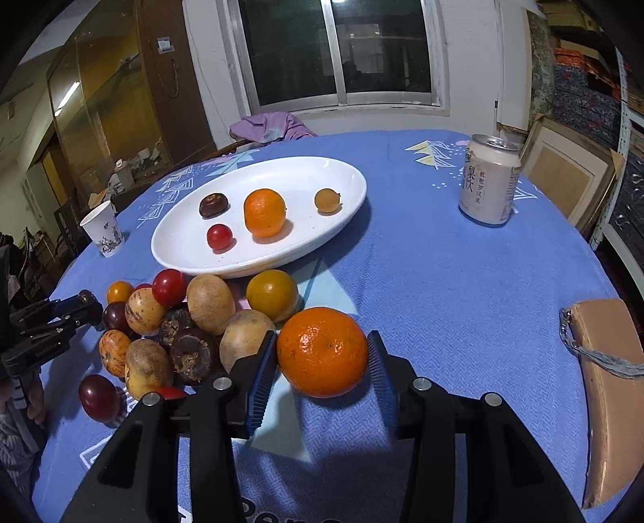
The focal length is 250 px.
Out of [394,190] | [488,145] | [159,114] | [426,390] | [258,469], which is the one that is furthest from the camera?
[159,114]

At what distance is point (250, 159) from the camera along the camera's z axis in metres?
0.481

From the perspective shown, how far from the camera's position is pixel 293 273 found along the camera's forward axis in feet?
0.699

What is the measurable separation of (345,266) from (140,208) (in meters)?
0.526

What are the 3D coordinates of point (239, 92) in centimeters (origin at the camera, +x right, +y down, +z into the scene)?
(-49.2, -106.5, 110.4)

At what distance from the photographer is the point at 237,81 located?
3.454 feet

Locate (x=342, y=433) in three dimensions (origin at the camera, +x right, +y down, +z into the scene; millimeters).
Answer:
(10, 87, 115)

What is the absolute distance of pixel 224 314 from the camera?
160mm

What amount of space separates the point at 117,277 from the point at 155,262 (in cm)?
7.9

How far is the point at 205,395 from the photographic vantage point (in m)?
0.067

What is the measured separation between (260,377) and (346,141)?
19.94 inches

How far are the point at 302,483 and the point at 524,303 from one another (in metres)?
0.199

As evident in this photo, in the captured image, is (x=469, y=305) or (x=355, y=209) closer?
(x=469, y=305)

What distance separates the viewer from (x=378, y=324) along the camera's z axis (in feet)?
0.539

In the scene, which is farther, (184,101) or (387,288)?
(184,101)

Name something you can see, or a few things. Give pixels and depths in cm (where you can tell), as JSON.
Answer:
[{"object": "white oval plate", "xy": [181, 241], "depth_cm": 26.3}, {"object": "mandarin", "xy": [322, 352], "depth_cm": 10.5}, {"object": "tan pouch", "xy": [612, 386]}, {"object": "drink can", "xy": [489, 180], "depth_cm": 19.0}, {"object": "cherry tomato", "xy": [219, 235], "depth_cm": 22.7}, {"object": "chestnut", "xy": [213, 204], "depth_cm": 29.2}]

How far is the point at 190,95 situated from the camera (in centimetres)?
97.6

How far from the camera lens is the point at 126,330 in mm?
164
